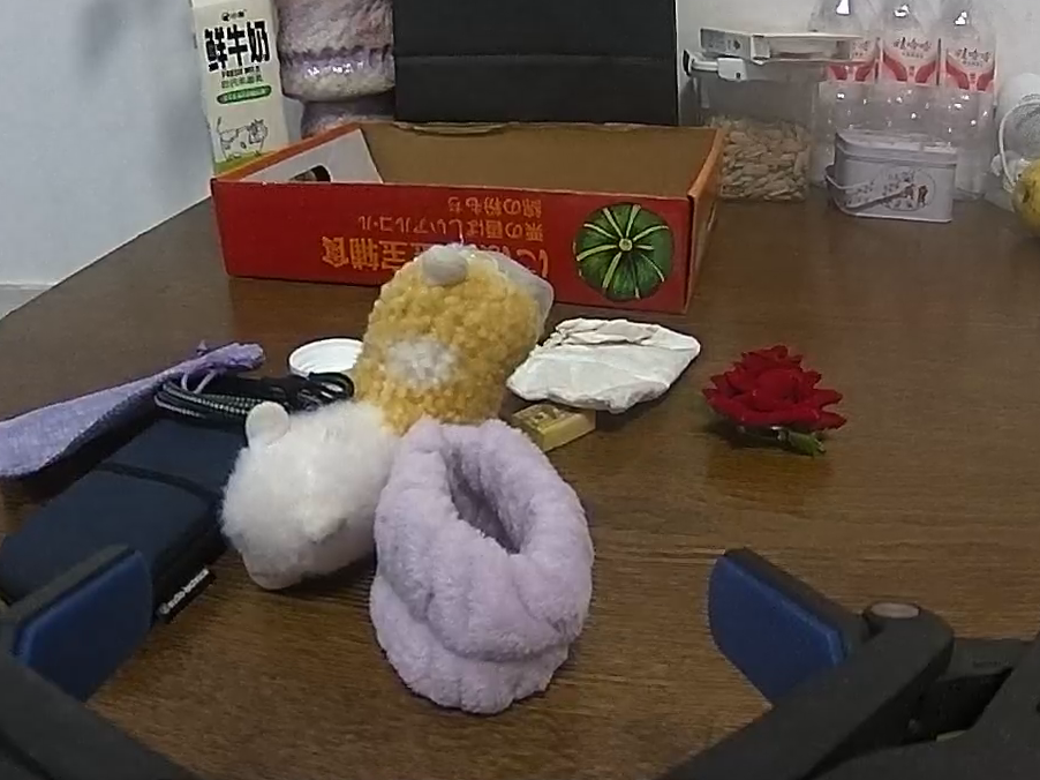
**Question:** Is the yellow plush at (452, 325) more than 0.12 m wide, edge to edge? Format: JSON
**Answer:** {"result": false}

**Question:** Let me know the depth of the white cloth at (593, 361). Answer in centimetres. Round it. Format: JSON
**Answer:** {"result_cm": 40}

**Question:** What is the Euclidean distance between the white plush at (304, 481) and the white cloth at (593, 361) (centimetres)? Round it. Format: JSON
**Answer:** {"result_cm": 18}

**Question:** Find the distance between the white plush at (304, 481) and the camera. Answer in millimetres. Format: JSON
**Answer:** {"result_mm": 259}

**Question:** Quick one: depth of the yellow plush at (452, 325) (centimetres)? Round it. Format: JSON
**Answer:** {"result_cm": 28}

